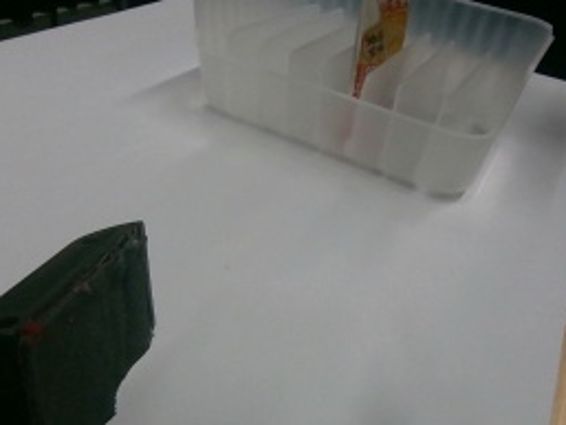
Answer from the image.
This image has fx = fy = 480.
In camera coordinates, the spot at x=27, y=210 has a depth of 27 cm.
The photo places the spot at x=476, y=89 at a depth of 37 cm.
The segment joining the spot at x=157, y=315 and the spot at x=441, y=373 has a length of 13 cm.
